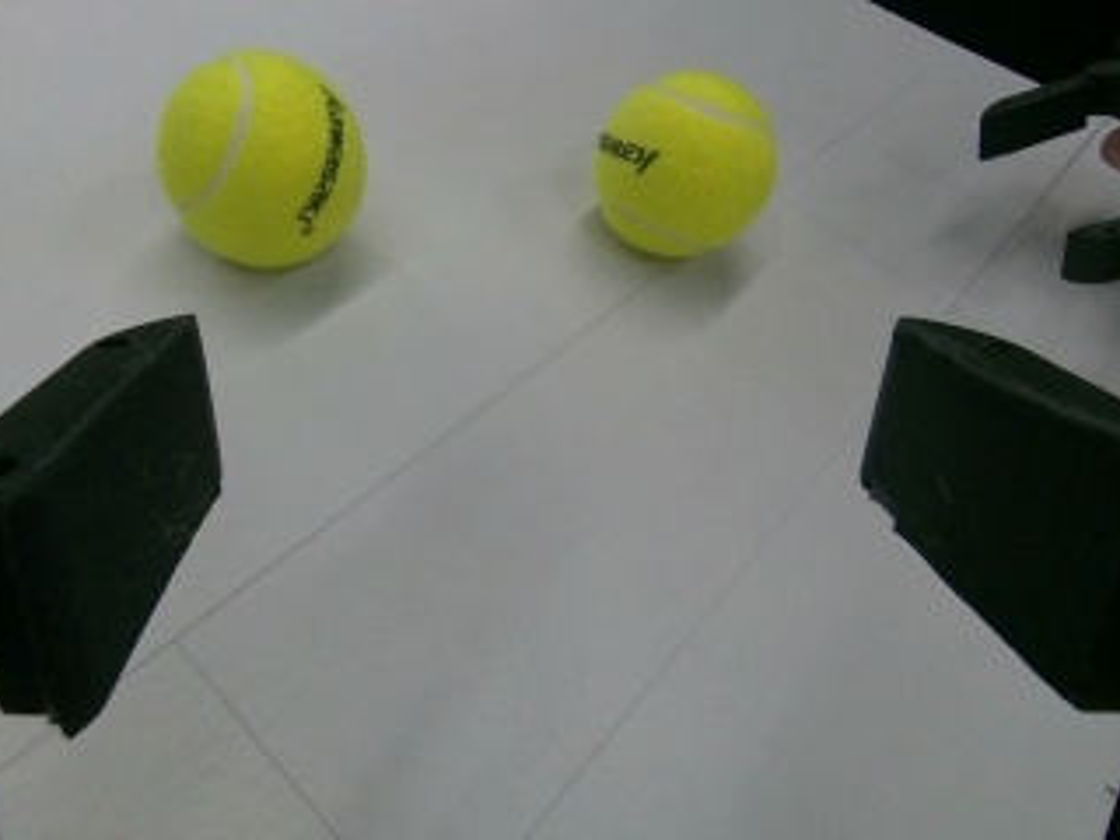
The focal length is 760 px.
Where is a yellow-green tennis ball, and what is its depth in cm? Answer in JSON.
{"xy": [260, 127], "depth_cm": 21.8}
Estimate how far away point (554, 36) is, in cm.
39.9
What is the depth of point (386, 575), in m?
0.20
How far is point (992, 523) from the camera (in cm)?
7.8
